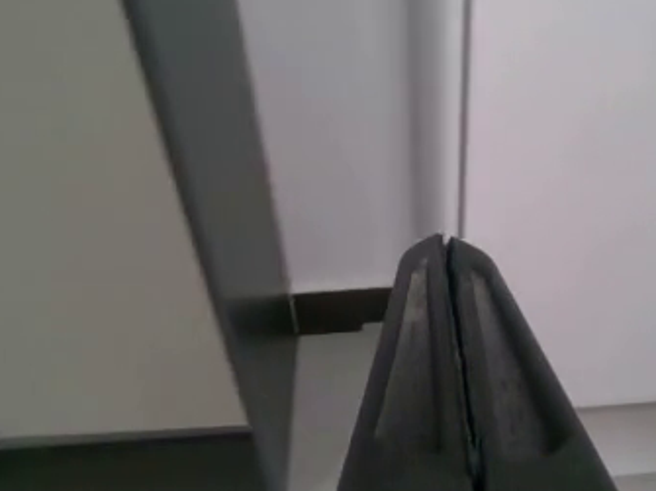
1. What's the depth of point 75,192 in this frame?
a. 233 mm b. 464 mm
b.
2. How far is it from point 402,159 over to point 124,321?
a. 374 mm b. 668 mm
a.
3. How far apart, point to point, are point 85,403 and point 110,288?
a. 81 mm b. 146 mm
b.
